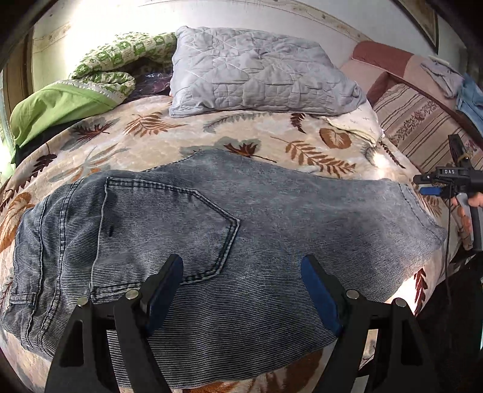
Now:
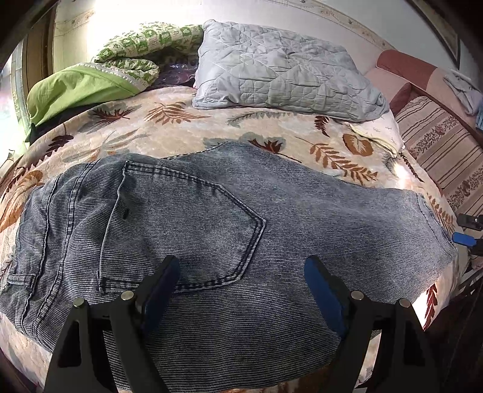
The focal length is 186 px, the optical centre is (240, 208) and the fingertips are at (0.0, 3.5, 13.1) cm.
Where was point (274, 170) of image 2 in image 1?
[248, 173]
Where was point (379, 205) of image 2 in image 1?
[356, 198]
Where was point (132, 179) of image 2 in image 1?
[113, 194]
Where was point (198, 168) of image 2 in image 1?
[174, 177]
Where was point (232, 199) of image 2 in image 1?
[207, 203]
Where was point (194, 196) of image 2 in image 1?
[172, 204]
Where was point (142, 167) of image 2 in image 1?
[122, 182]
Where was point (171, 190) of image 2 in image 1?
[150, 201]
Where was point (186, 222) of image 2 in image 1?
[165, 228]
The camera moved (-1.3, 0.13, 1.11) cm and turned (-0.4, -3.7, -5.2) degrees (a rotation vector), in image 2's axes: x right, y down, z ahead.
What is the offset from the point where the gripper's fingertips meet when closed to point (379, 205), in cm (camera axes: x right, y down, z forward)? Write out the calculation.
Match in image 1: (356, 198)
Lens distortion: too large to triangulate
Estimated depth ≈ 21.9 cm
Right of the camera ≈ 20.7 cm
Down from the camera ≈ -0.4 cm
Offset = (right, down, depth) - fingertips = (20.7, -0.4, 21.9) - (0.0, 3.5, 13.1) = (20.7, -3.9, 8.8) cm
Between the fingers? no
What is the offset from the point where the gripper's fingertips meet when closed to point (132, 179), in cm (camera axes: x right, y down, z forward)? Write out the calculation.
Match in image 1: (113, 194)
Lens distortion: too large to triangulate
Estimated depth ≈ 14.3 cm
Right of the camera ≈ -9.6 cm
Down from the camera ≈ -2.6 cm
Offset = (right, down, depth) - fingertips = (-9.6, -2.6, 14.3) - (0.0, 3.5, 13.1) = (-9.6, -6.1, 1.2) cm
Between the fingers? no
